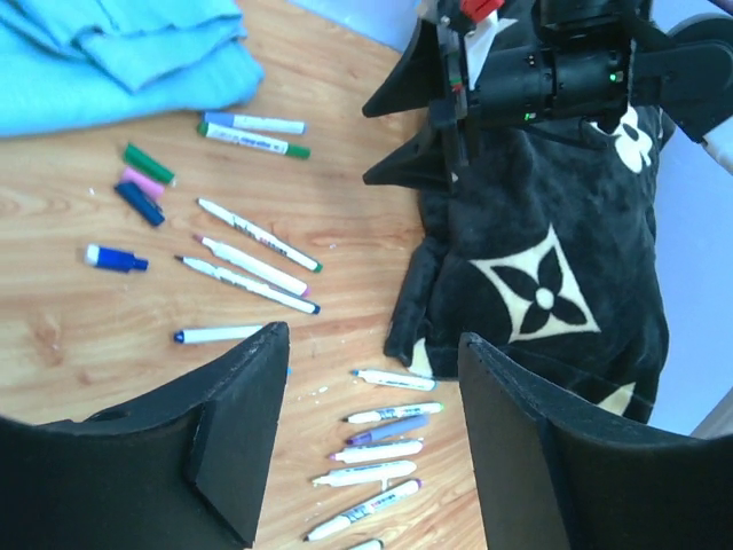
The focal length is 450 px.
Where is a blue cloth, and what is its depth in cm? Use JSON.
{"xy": [85, 62], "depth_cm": 33.4}
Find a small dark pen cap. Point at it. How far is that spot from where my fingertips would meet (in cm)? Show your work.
Where the fingertips would meet: at (371, 335), depth ≈ 14.9 cm
Small dark pen cap: at (128, 189), depth ≈ 33.8 cm
Forward = object depth - fingertip depth = 33.8 - 14.9 = 18.9 cm
Right of the fingertips ≈ -18.6 cm
Down from the fingertips ≈ -8.7 cm
Straight-line distance = √(forward² + right² + down²) = √(18.9² + (-18.6)² + (-8.7)²) = 27.9 cm
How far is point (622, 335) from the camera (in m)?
0.52
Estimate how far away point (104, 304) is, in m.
0.31
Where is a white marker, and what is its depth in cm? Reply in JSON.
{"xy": [375, 377], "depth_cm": 44.0}
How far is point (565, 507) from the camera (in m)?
0.06
